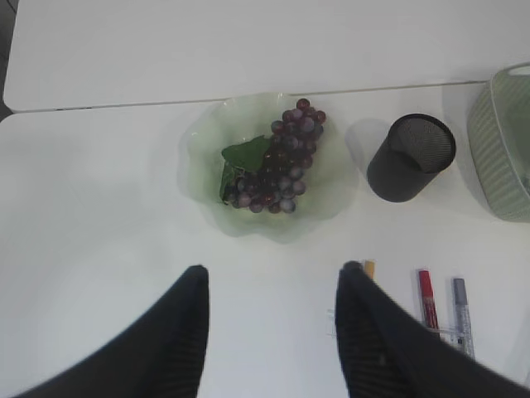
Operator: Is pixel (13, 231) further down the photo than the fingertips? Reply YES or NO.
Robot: NO
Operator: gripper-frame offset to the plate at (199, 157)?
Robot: left 9.3 centimetres; down 8.8 centimetres; forward 42.1 centimetres
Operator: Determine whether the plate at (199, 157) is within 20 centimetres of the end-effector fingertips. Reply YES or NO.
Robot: NO
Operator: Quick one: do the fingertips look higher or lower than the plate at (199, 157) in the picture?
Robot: lower
